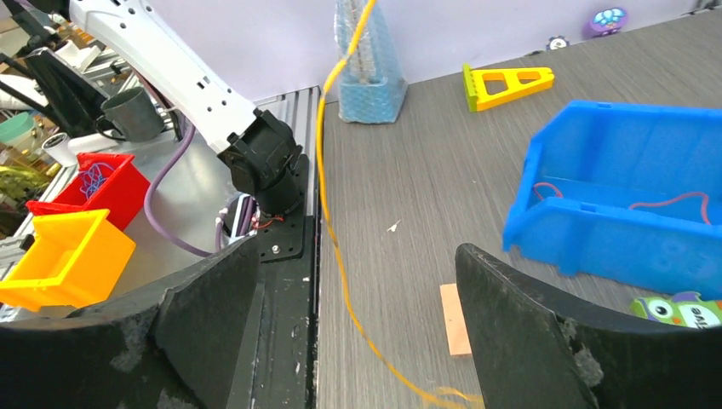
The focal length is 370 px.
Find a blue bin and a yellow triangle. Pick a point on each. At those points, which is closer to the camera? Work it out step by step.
Blue bin: at (622, 155), depth ≈ 40.2 cm
Yellow triangle: at (540, 76), depth ≈ 58.5 cm
Comparison: 40.2 < 58.5
Closer: blue bin
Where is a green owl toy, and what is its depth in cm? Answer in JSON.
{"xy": [683, 310], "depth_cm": 32.3}
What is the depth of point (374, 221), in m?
0.497
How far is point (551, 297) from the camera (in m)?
0.087
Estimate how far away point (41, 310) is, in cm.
51.7
